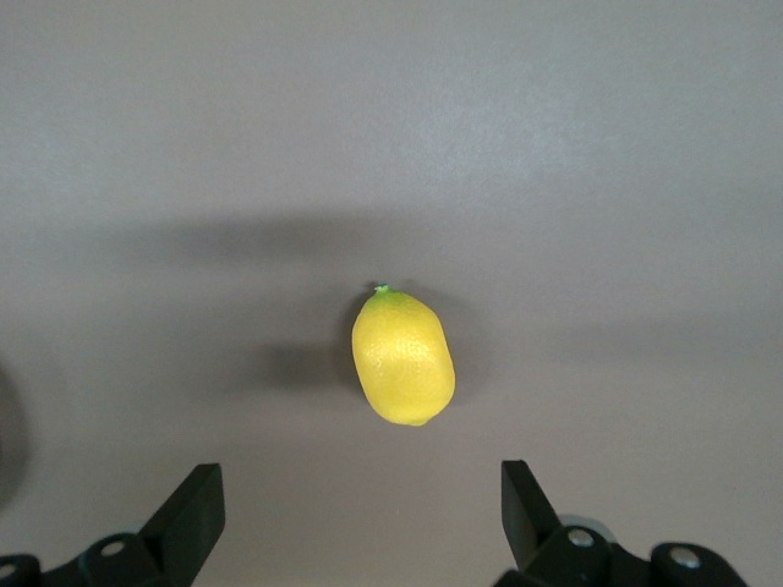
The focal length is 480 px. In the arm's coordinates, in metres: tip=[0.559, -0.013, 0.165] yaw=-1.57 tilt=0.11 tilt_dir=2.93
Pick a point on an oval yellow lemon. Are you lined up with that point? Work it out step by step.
Oval yellow lemon: at (403, 355)
Spot straight below the gripper: (378, 353)
Error right in the image ≈ 0.015 m
Error up in the image ≈ -0.001 m
Image right, in the arm's axes = (cos(yaw), sin(yaw)) = (cos(-1.57), sin(-1.57)) = (0.001, -1.000)
Image up, in the arm's axes = (-sin(yaw), cos(yaw)) = (1.000, 0.001)
Move = error right × image right + error up × image up = 0.015 × (0.001, -1.000) + (-0.001) × (1.000, 0.001) = (-0.001, -0.015) m
Target = tip + move = (0.559, -0.013) + (-0.001, -0.015) = (0.558, -0.028) m
Length of the move = √((-0.001)² + (-0.015)²) = 0.015 m
Lined up (within 0.02 m)? 0.015 < 0.02, so yes
